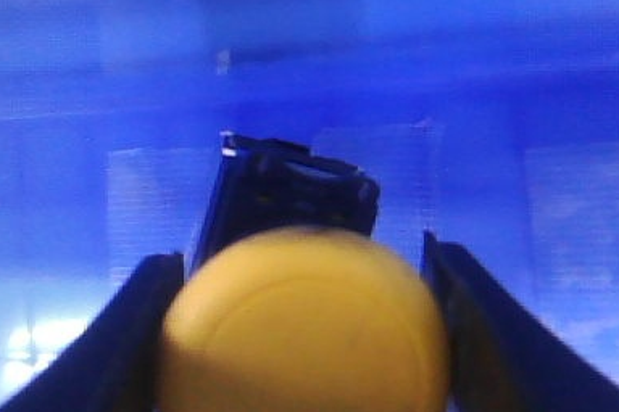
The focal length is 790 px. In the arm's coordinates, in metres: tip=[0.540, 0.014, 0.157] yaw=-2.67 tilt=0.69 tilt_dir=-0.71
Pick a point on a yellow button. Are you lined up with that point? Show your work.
Yellow button: at (305, 359)
Going straight down, the gripper lands at: (308, 311)
Error right in the picture ≈ 0.006 m
Error up in the picture ≈ -0.005 m
Picture right, in the arm's axes = (cos(yaw), sin(yaw)) = (cos(-2.67), sin(-2.67)) = (-0.891, -0.454)
Picture up, in the arm's axes = (-sin(yaw), cos(yaw)) = (0.454, -0.891)
Move = error right * picture right + error up * picture up = 0.006 * (-0.891, -0.454) + (-0.005) * (0.454, -0.891) = (-0.008, 0.002) m
New position = tip + move = (0.540, 0.014) + (-0.008, 0.002) = (0.532, 0.016) m
Length of the move = sqrt((-0.008)^2 + 0.002^2) = 0.008 m
Lined up (within 0.02 m)? 0.008 < 0.02, so yes
